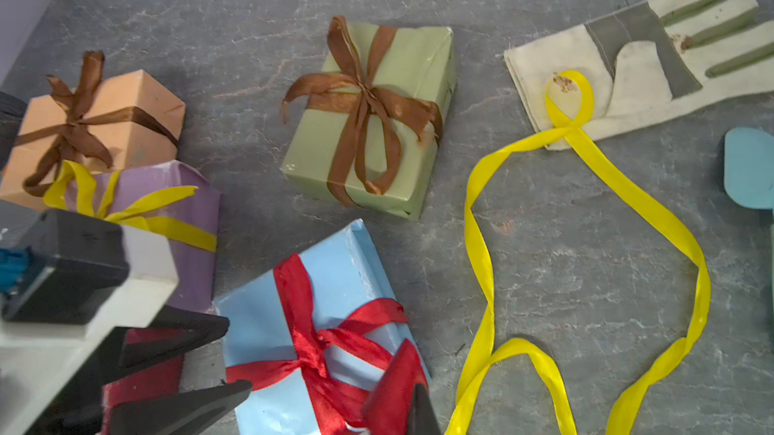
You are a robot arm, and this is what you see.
With only the camera's flash as light, would the white work glove at pixel (656,62) receive less flash light than the red ribbon at pixel (315,354)?
Yes
If the red ribbon at pixel (315,354) were nudged slightly to the left in the image, would the gap between it and the tied yellow bow at pixel (143,205) in the photo shrink?
Yes
If the white work glove at pixel (656,62) slid into the red ribbon at pixel (315,354), which way would the red ribbon at pixel (315,354) get knocked from the camera's view, left or right?
Left
If someone named the wrong side of the tied yellow bow at pixel (143,205) for the white work glove at pixel (656,62) from the camera's view, which side would a correction say: right or left?
Right
